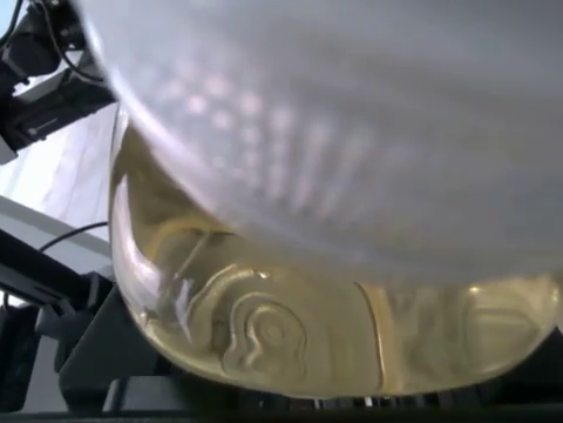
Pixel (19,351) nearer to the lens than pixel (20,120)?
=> yes
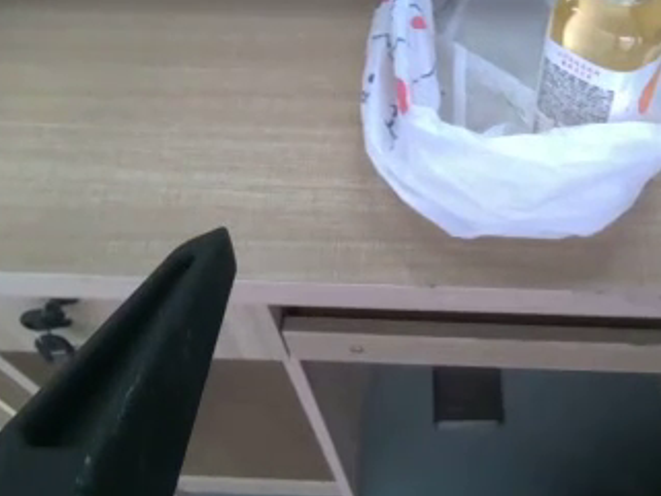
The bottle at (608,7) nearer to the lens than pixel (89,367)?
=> no
